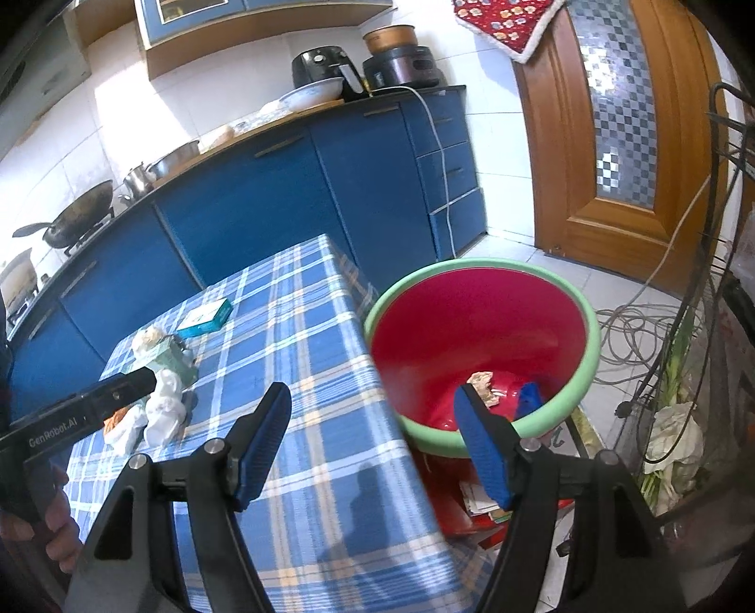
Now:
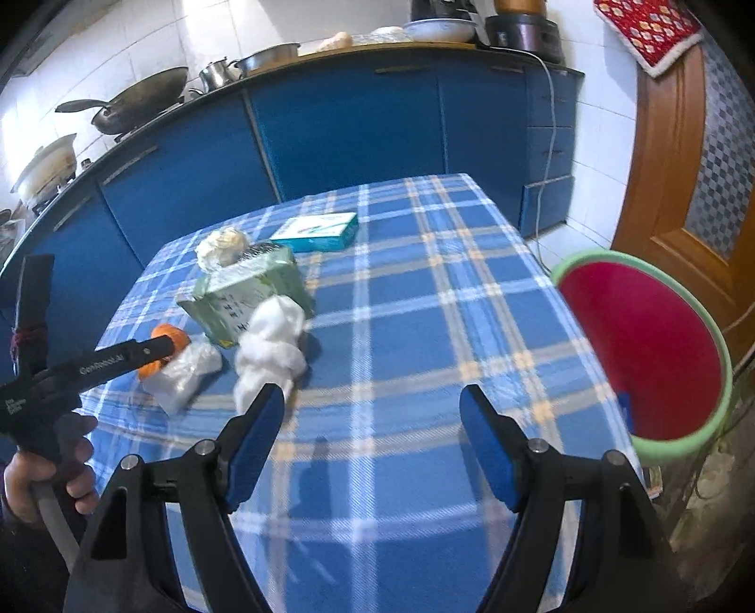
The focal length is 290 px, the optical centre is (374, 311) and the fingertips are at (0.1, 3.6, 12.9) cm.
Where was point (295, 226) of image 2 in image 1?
[191, 316]
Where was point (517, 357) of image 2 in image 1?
[303, 382]
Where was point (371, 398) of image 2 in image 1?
[218, 424]
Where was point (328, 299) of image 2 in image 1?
[206, 366]
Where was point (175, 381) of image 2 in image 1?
[123, 434]
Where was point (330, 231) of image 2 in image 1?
[208, 317]
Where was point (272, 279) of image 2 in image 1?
[162, 360]
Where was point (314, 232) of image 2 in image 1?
[200, 320]
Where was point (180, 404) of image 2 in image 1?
[129, 449]
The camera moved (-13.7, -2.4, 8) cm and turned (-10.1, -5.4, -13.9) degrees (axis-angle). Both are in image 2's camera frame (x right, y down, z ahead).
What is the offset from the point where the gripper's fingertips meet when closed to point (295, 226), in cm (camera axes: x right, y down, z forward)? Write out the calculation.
Same point in image 1: (191, 316)
Lens distortion: too large to triangulate
Depth by eye ≈ 30.7 cm
Right of the camera ≈ -8.9 cm
Down from the camera ≈ -9.6 cm
Offset = (right, down, depth) − fingertips = (-8.9, -9.6, 30.7) − (0.1, 3.6, 12.9) = (-9.0, -13.2, 17.8) cm
Is that point where the fingertips would close? no
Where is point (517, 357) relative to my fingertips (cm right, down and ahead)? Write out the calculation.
Same point in image 1: (303, 382)
Lens distortion: too large to triangulate
Depth by eye ≈ 16.7 cm
Right of the camera ≈ 9.1 cm
Down from the camera ≈ 2.9 cm
Offset = (right, down, depth) − fingertips = (9.1, 2.9, 16.7) − (0.1, 3.6, 12.9) = (9.0, -0.7, 3.8) cm
Is that point where the fingertips would close? no
